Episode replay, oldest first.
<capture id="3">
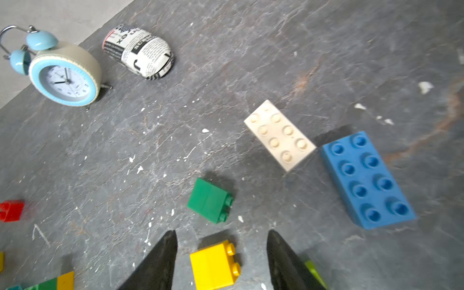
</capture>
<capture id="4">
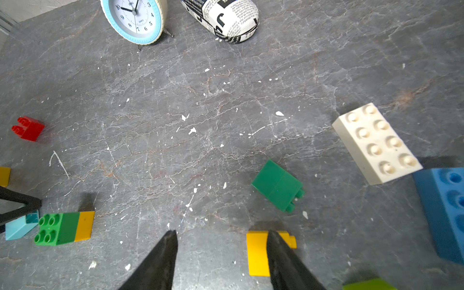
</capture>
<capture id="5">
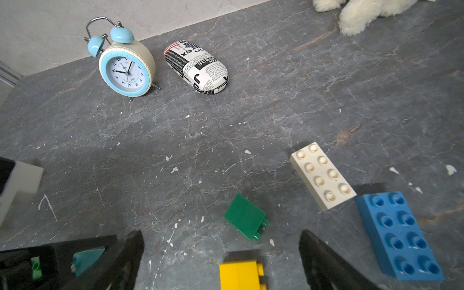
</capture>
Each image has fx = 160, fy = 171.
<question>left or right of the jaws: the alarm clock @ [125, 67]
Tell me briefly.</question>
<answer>Left.</answer>
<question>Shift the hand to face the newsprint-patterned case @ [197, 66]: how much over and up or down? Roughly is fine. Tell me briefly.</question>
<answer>2 in to the left and 3 in up, roughly.</answer>
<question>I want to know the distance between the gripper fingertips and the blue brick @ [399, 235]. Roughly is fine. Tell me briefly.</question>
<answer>Looks like 6 in.</answer>
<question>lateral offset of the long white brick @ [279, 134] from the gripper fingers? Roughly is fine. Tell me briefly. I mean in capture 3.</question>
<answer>2 in to the right, roughly.</answer>
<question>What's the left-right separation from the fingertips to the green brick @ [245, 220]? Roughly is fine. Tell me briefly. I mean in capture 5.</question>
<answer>My estimate is 1 in to the right.</answer>
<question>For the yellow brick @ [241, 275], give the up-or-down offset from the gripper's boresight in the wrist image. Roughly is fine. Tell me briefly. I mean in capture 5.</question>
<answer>That's 4 in down, gripper frame.</answer>
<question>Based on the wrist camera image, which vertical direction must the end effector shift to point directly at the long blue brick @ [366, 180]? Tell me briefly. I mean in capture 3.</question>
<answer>Up, in its own frame.</answer>
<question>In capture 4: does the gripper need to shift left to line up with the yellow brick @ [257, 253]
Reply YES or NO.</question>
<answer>NO</answer>
